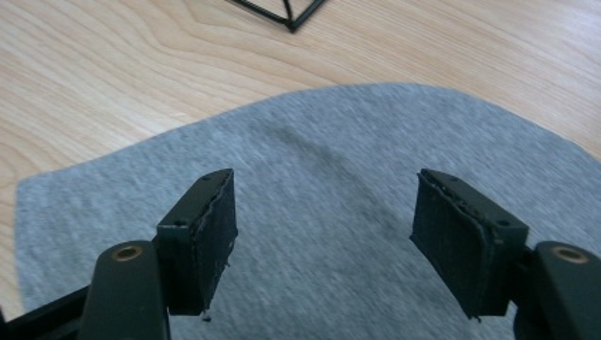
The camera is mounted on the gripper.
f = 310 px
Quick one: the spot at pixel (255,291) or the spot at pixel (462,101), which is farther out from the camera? The spot at pixel (462,101)
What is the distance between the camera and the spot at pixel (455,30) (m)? About 0.182 meters
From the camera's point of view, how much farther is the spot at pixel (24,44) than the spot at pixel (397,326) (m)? About 0.051 meters
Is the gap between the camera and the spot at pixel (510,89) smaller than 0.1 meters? No
